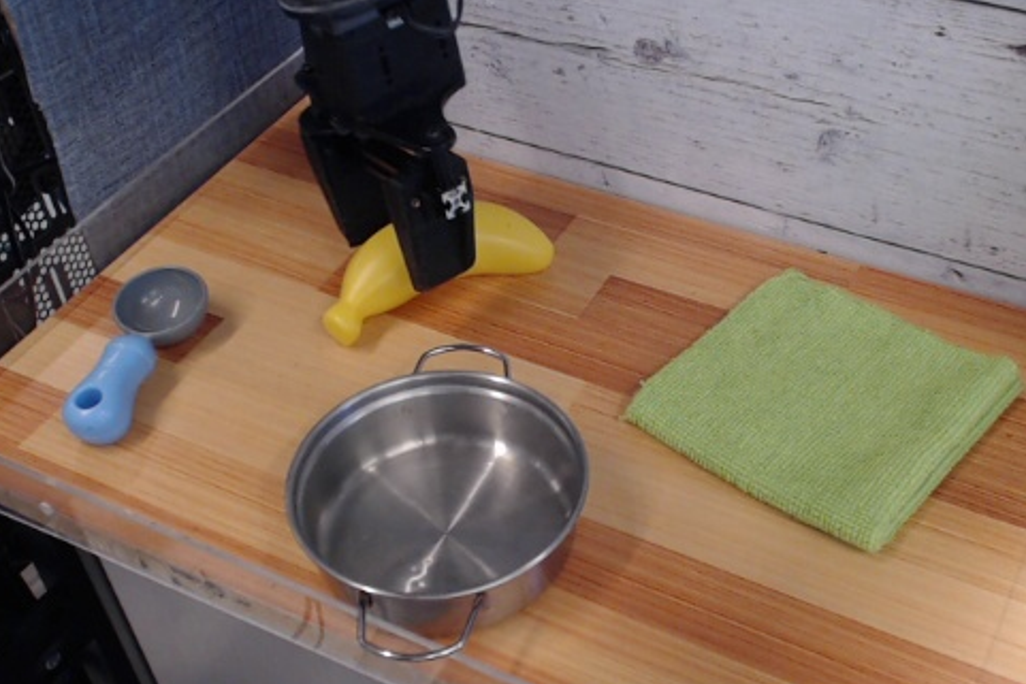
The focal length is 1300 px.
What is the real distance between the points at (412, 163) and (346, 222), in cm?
7.7
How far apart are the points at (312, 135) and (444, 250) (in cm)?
7.1
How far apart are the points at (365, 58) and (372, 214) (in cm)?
8.9
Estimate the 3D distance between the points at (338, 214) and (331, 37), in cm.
9.3
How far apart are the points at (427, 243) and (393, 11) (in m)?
0.08
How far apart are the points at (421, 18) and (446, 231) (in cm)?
7.6
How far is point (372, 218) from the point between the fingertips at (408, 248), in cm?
2.7
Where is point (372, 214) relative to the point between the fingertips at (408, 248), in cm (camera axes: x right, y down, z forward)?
-1.7, -1.6, 1.4
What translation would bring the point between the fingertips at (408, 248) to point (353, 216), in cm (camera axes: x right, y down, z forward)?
-2.3, -1.4, 0.9
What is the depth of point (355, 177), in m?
0.51
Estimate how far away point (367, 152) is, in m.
0.48
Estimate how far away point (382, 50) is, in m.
0.45
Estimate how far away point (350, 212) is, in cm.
51.7
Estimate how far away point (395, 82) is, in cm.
45.7
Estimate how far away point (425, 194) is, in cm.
45.4
